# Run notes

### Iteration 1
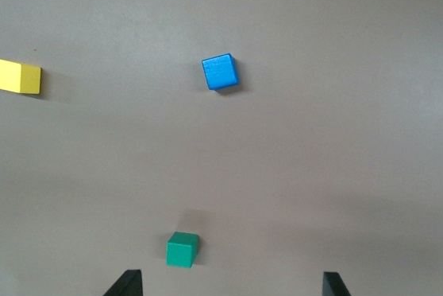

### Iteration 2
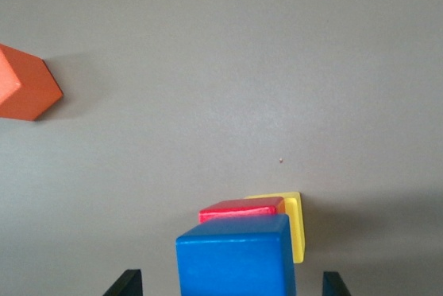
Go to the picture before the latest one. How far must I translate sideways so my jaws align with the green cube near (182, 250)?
Centering the tool tip on the green cube near (182, 250) calls for a sideways translation of 11.7 cm left.
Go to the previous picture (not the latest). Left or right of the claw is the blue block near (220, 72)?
To bring the tool in line with the blue block near (220, 72), nudge it left.
